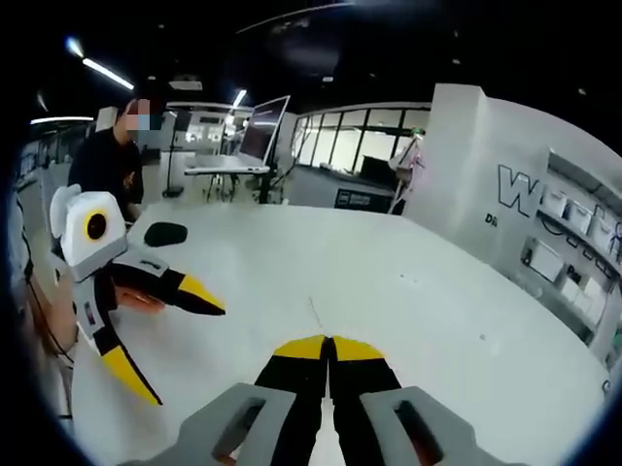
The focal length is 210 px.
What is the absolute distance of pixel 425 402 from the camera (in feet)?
0.15

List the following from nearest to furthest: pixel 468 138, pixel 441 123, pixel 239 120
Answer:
pixel 468 138 < pixel 441 123 < pixel 239 120

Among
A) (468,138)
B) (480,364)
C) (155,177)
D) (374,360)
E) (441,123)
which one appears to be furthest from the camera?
(155,177)

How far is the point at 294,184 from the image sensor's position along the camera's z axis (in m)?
3.02

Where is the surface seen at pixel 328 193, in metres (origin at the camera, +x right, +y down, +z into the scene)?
(0.084, -0.594, 2.448)

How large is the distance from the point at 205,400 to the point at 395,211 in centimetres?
316.5

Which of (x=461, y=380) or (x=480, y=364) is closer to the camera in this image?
(x=461, y=380)

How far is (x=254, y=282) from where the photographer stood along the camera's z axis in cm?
31.7

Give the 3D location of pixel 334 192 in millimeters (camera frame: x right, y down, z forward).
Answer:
(150, -590, 2380)

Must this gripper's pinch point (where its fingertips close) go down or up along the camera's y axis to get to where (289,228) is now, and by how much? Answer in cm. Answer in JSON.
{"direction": "up", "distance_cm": 9.5}

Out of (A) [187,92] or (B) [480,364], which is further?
(A) [187,92]

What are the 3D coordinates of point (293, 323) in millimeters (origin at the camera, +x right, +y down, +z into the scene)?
(-39, 108, 260)

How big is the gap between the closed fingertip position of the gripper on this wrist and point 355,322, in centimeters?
17.6

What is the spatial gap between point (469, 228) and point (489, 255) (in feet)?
1.48

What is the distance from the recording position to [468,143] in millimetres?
1958

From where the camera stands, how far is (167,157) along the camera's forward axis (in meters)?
2.67

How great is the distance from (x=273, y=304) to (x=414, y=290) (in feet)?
0.98

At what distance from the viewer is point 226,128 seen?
4247 millimetres

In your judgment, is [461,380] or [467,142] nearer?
[461,380]

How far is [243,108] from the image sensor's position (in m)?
4.27

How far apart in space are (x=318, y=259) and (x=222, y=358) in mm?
292

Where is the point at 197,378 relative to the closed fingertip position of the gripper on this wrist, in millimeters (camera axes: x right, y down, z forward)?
(-136, 81, 19)

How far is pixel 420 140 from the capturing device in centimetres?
254.3

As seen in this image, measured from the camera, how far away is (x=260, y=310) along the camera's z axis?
26.7 centimetres

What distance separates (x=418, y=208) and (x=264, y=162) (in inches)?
102.40

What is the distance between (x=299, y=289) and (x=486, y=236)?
2.72 metres

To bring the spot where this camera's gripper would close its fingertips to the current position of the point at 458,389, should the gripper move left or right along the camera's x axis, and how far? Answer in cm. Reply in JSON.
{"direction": "right", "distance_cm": 17.4}
